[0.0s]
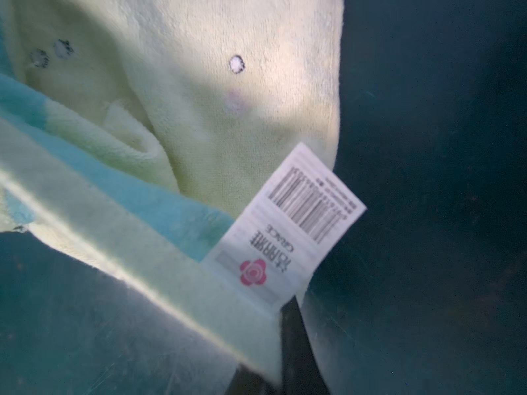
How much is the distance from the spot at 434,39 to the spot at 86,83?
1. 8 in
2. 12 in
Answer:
1.
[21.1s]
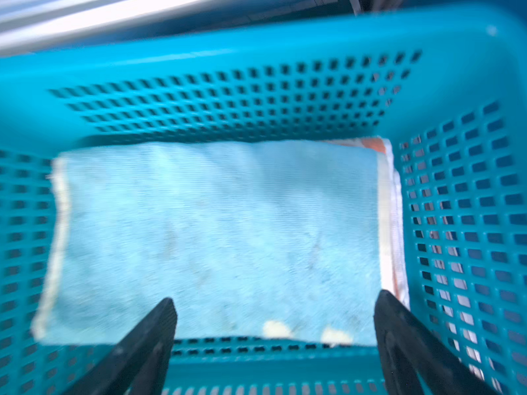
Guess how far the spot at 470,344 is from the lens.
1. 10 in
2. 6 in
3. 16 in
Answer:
2.
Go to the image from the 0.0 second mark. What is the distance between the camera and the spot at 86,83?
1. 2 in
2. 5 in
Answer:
2.
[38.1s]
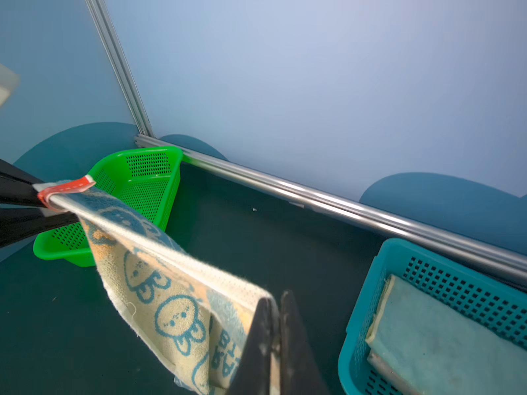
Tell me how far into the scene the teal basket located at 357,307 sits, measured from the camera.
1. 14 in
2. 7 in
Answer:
1.
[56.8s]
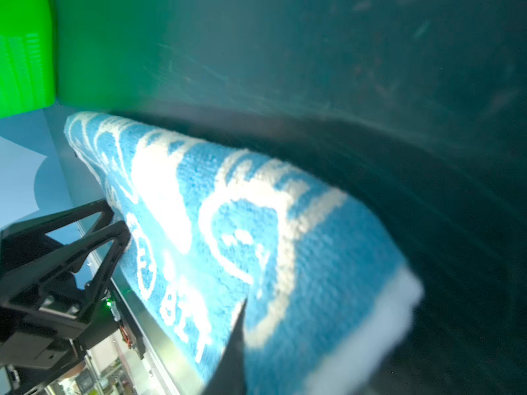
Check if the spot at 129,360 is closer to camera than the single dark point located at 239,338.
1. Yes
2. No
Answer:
2.
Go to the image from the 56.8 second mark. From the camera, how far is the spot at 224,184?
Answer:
3 in
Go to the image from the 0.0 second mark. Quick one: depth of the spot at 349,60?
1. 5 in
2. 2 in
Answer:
1.
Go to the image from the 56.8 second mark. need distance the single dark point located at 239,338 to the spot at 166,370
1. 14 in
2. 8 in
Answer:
1.
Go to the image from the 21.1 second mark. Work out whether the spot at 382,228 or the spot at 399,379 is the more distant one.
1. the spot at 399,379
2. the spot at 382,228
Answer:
2.
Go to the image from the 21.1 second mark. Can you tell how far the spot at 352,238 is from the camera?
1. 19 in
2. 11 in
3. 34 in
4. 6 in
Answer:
4.
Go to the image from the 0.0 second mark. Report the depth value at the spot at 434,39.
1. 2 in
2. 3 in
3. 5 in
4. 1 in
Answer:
3.
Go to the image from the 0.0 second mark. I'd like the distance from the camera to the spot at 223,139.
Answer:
5 in
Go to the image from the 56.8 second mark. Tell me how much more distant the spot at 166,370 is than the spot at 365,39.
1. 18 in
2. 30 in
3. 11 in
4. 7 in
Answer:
3.
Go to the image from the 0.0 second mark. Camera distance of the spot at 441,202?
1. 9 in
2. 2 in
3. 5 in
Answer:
3.
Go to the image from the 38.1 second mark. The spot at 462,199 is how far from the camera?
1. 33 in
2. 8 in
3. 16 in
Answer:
3.
